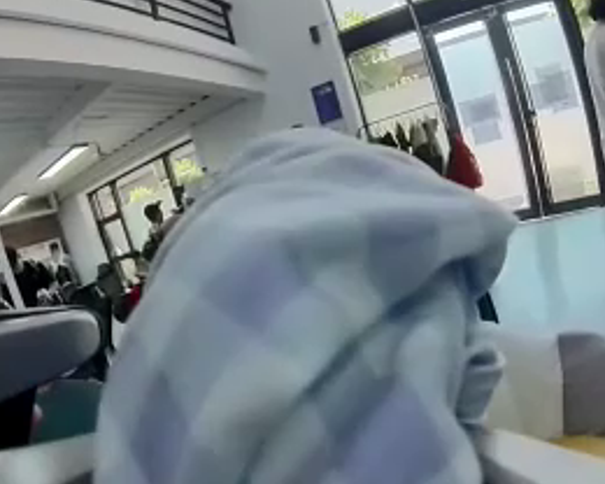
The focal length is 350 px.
From where the picture was taken, the surface at [315, 108] is about 3.84 metres away.
The 3D distance between the surface at [266, 54] and the surface at [485, 117] comes to 2.60 metres.
The surface at [266, 54] has a depth from the camera of 3.91 metres.
In camera coordinates, the surface at [26, 205] has a depth of 5.71 metres.
The camera sees the surface at [182, 161] at a depth of 5.17 metres.
Between the surface at [87, 10] and the surface at [50, 115], the one lying at greater depth is the surface at [50, 115].
The surface at [485, 117] has a depth from the camera of 3.35 metres.
